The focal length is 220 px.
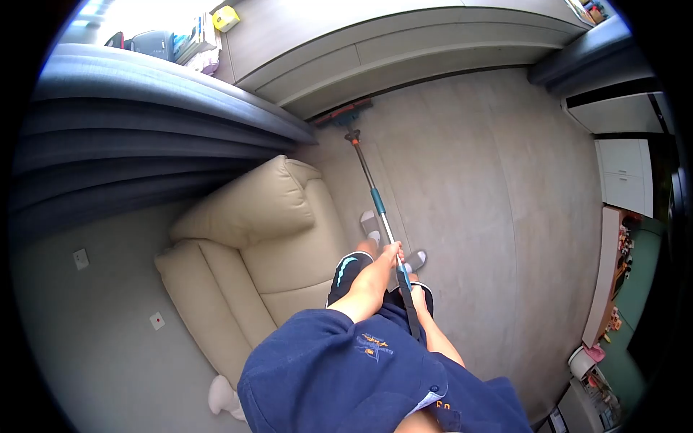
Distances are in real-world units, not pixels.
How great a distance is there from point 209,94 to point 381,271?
681 millimetres

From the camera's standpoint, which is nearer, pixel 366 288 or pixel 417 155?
pixel 366 288

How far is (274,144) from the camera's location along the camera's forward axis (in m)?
1.040

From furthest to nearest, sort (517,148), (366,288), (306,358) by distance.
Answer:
1. (517,148)
2. (366,288)
3. (306,358)

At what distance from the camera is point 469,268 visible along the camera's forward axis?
1.413m

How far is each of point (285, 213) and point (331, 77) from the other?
2.157ft

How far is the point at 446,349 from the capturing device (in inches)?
17.13

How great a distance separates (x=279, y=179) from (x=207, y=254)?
706mm

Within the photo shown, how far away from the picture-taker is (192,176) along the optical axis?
3.423 feet

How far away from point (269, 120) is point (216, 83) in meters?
0.307

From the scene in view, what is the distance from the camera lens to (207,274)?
1.130m

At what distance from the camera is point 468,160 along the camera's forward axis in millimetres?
1267

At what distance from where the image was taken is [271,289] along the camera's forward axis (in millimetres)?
1291

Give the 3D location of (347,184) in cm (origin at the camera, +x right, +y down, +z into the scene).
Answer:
(-0.1, -24.6, 138.2)

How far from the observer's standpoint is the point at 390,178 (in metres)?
1.389

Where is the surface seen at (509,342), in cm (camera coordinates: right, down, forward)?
(166.5, 121.2, 156.9)

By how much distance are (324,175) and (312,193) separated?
35.7cm

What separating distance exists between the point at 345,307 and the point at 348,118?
114.2 cm

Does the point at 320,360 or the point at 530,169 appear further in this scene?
the point at 530,169

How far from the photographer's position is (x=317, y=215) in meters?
1.086

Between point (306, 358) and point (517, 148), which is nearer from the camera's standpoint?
point (306, 358)

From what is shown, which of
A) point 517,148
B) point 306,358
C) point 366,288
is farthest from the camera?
point 517,148

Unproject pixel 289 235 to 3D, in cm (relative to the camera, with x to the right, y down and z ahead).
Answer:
(-29.0, 5.6, 110.0)
